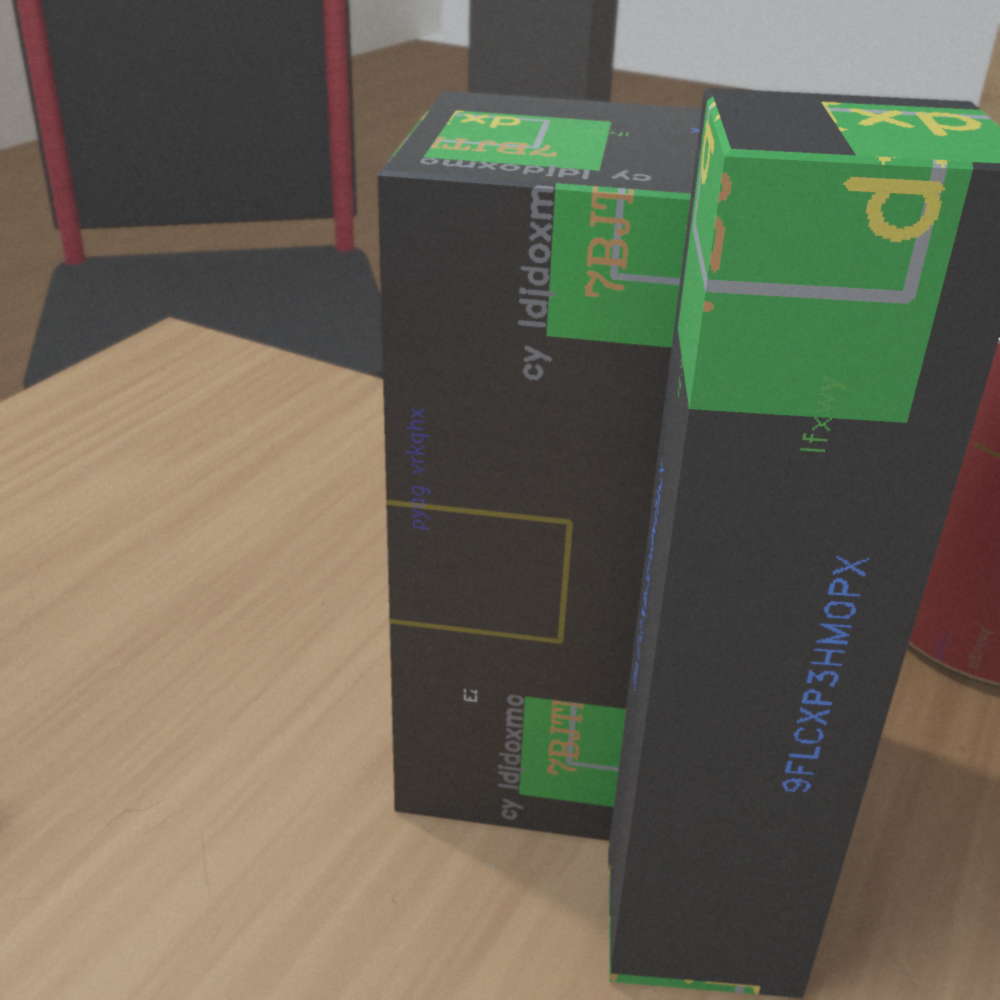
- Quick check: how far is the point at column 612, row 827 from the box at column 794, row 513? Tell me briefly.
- Straight line: 0.120 meters.
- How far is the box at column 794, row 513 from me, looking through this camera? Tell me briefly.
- About 0.182 meters.
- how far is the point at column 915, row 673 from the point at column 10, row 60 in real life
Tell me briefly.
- Just about 3.808 meters.
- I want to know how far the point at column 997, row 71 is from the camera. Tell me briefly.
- Depth: 1.296 meters.
